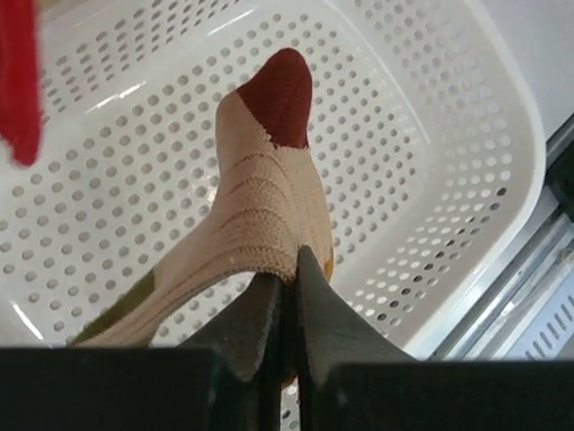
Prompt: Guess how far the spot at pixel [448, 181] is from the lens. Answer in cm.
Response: The spot at pixel [448, 181] sits about 38.3 cm away.

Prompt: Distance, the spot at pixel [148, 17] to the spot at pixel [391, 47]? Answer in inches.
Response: It comes to 7.2 in.

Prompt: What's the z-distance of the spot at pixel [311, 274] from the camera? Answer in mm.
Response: Somewhere near 119 mm.

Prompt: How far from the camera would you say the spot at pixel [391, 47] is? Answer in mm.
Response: Estimated at 376 mm.

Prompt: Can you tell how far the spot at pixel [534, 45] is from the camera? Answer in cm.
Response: The spot at pixel [534, 45] sits about 45.1 cm away.

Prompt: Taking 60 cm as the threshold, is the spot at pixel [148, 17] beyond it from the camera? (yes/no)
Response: no

